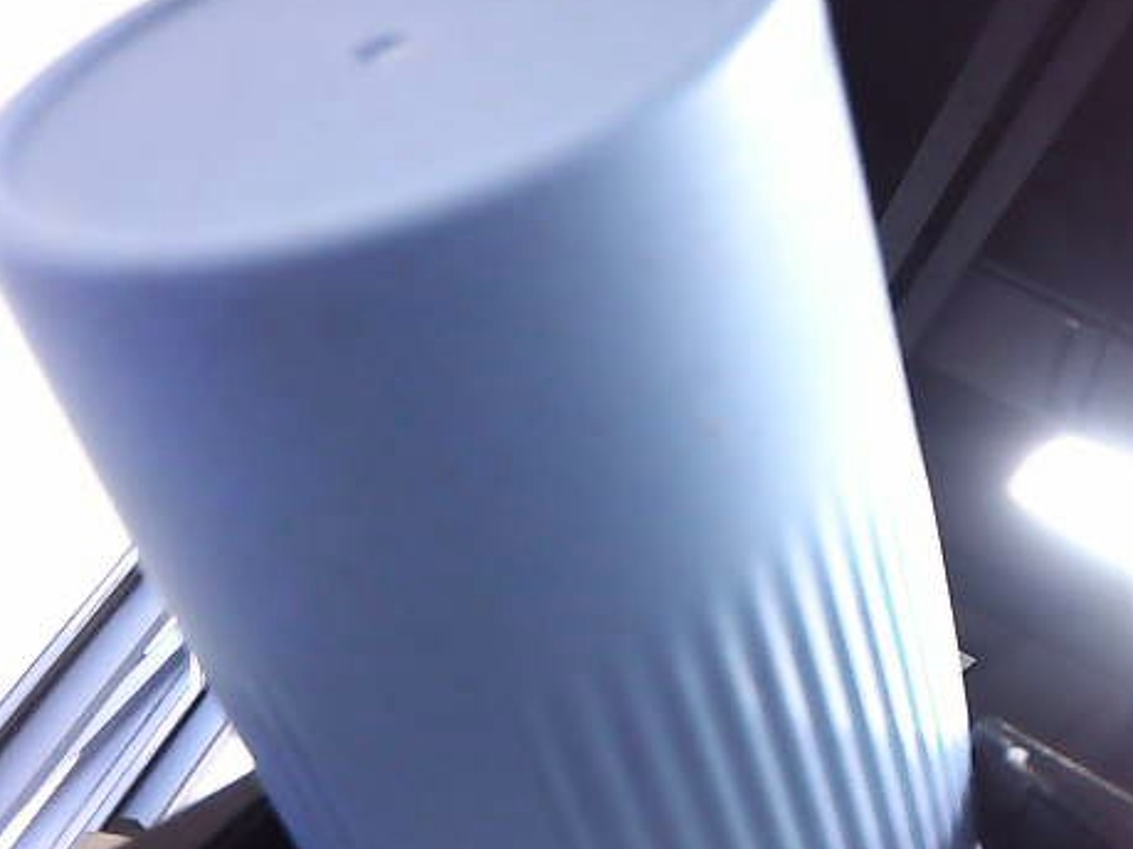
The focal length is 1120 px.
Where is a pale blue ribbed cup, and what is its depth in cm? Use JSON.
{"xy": [443, 277], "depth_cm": 6.9}
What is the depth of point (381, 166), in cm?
7.1
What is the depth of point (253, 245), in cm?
6.9
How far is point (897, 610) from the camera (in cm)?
9.9
